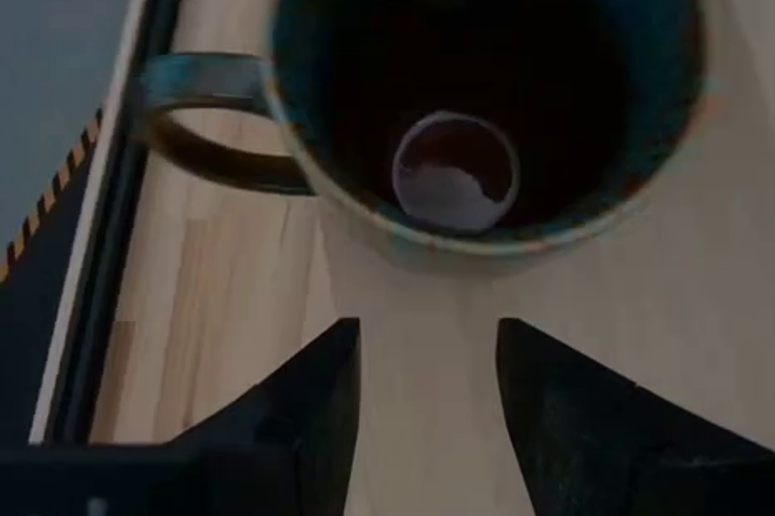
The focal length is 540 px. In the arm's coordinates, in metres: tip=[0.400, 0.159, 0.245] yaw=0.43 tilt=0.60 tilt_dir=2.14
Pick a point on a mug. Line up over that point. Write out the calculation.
Mug: at (486, 84)
Going straight down, the gripper lands at: (441, 366)
Gap right in the picture ≈ 0.019 m
Gap up in the picture ≈ 0.104 m
Picture right, in the arm's axes = (cos(yaw), sin(yaw)) = (cos(0.43), sin(0.43)) = (0.909, 0.417)
Picture up, in the arm's axes = (-sin(yaw), cos(yaw)) = (-0.417, 0.909)
Move = gap right × picture right + gap up × picture up = 0.019 × (0.909, 0.417) + 0.104 × (-0.417, 0.909) = (-0.026, 0.102) m
Target = tip + move = (0.400, 0.159) + (-0.026, 0.102) = (0.374, 0.261) m
Distance to move = √((-0.026)² + 0.102²) = 0.105 m
Lined up before moving (within 0.02 m)? 0.105 ≥ 0.02, so no
